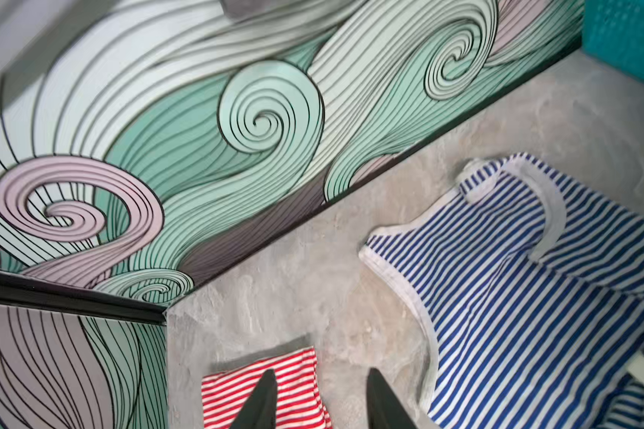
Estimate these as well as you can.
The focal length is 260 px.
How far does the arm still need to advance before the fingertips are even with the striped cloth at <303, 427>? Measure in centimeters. 12.9
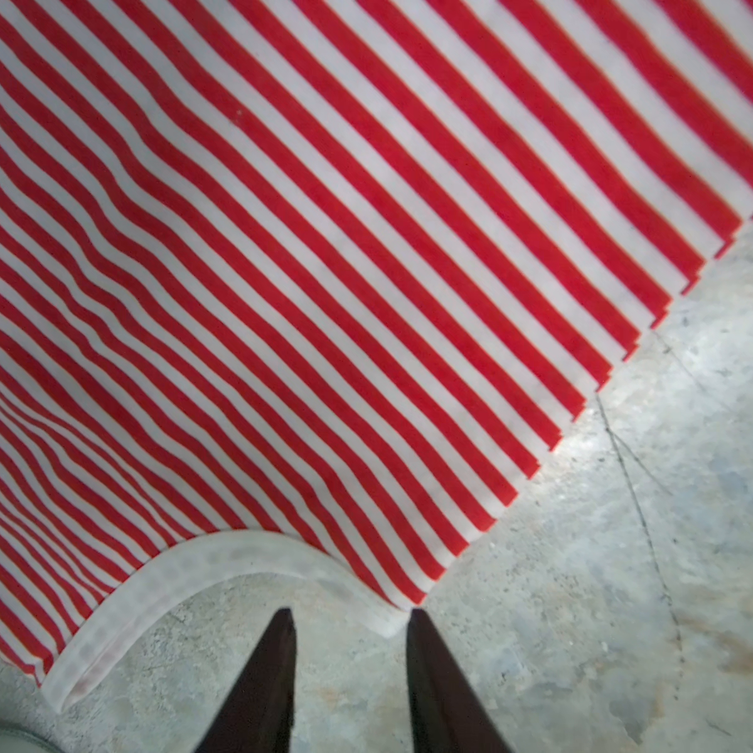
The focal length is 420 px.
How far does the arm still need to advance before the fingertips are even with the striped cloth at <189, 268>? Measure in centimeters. 6.7
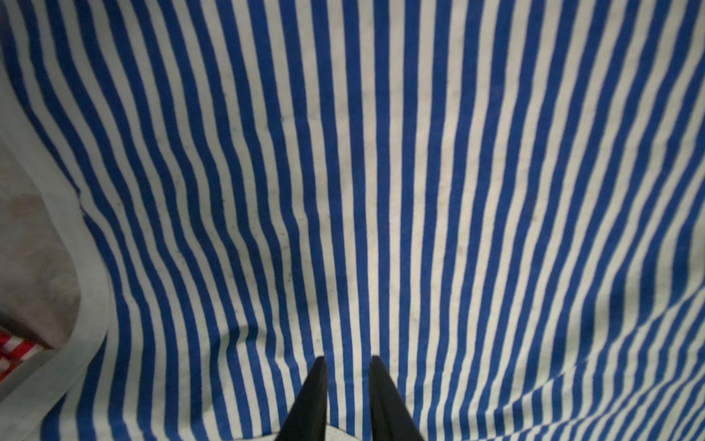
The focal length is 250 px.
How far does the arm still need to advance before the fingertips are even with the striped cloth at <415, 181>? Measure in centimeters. 3.7
